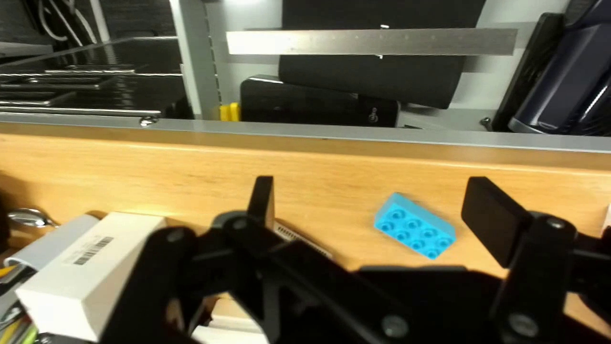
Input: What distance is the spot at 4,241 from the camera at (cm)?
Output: I'd estimate 47.2 cm.
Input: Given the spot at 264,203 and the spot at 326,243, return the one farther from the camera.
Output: The more distant is the spot at 326,243.
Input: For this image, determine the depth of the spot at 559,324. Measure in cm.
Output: Its depth is about 7.0 cm.
